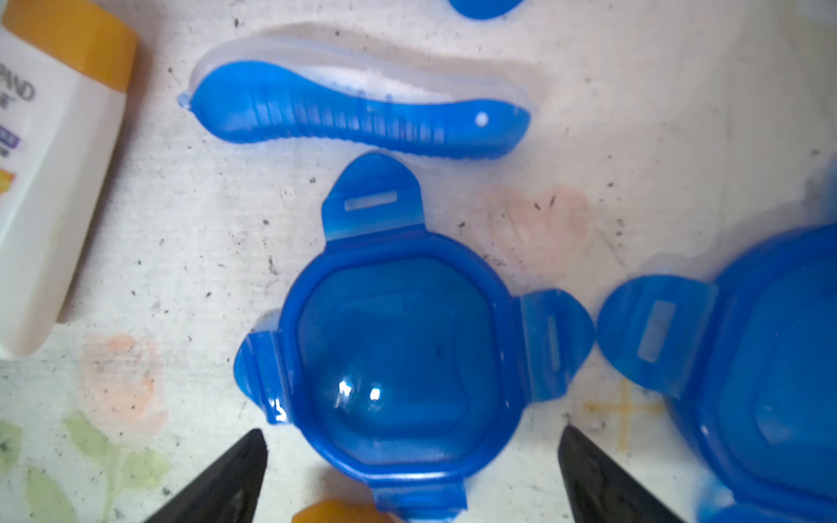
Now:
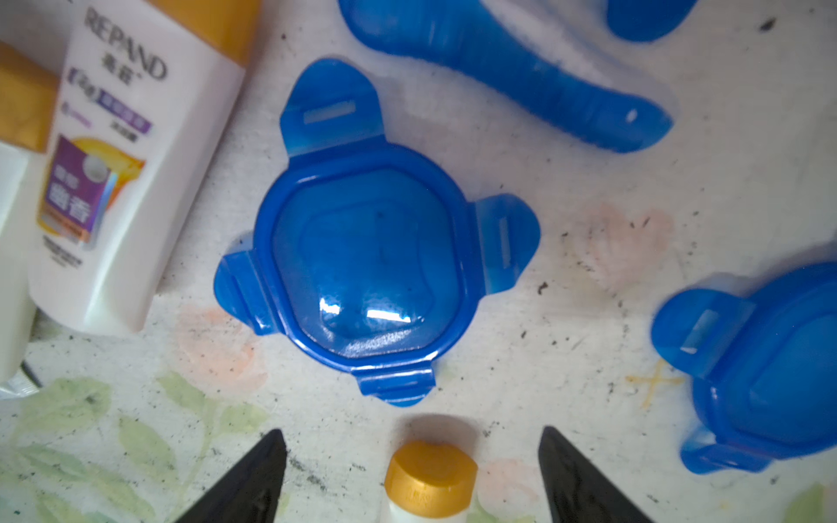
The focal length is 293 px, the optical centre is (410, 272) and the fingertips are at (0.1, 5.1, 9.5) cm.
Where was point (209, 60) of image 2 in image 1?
[74, 81]
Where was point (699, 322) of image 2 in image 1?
[653, 318]
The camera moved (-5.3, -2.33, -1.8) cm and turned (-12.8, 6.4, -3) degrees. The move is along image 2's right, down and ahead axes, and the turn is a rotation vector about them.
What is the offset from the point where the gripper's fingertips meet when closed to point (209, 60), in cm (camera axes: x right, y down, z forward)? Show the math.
In image 1: (74, 81)
Lens distortion: small
With the camera's turn undone = (74, 81) rotated by (12.8, -6.4, 3) degrees = (-97, -110)
Parallax in x = -97 - 209 = -306 px
Pixels from centre = -97 - 410 = -507 px
Depth = (focal length · move right - pixels from centre · move ahead) / parallax = (293 · (-5.3) - (-507) · (-1.8)) / (-306) = (-1552.9 - 912.6) / (-306) = -2465.5 / (-306) = 8.1 cm
Right of the camera ≈ -5.5 cm
Down from the camera ≈ -5.4 cm
From the fingertips = (right, down, depth) - fingertips = (-5.5, -5.4, 8.1) - (0.1, 5.1, 9.5) = (-5.6, -10.5, -1.4) cm
Would the fingertips close on that exact spot? no
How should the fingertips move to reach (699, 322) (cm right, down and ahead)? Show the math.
In image 1: (653, 318)
Lens distortion: small
With the camera's turn undone = (653, 318) rotated by (12.8, -6.4, 3) degrees = (599, 262)
Parallax in x = 599 - 699 = -100 px
Pixels from centre = 599 - 410 = 189 px
Depth = (focal length · move right - pixels from centre · move ahead) / parallax = (293 · (-5.3) - 189 · (-1.8)) / (-100) = (-1552.9 - (-340.2)) / (-100) = -1212.7 / (-100) = 12.1 cm
Right of the camera ≈ 12.0 cm
Down from the camera ≈ 1.9 cm
From the fingertips = (right, down, depth) - fingertips = (12.0, 1.9, 12.1) - (0.1, 5.1, 9.5) = (11.9, -3.2, 2.6) cm
Would the fingertips close on that exact spot? no
